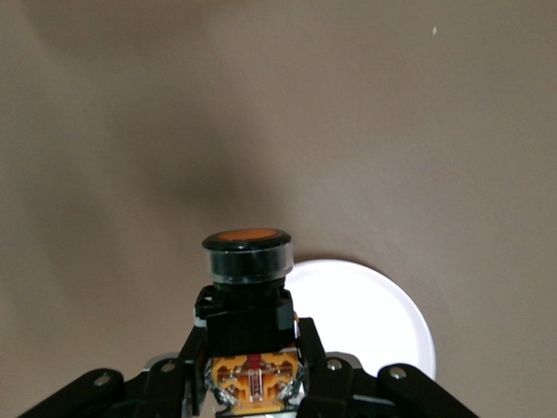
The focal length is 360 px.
How much extra distance from the camera does the point at <166, 251> have compared with the point at <249, 396> in cm? Just the number.
=> 20.2
For this image, determine the depth of the point at <423, 132>. Report lengths in cm. Just the number.
=> 31.7
If I'm looking through this camera, how far away is the point at <175, 344> in cm? Just the number.
=> 33.5
Depth to the point at <248, 166>, please. Report lengths in cm. Just the number.
=> 32.6
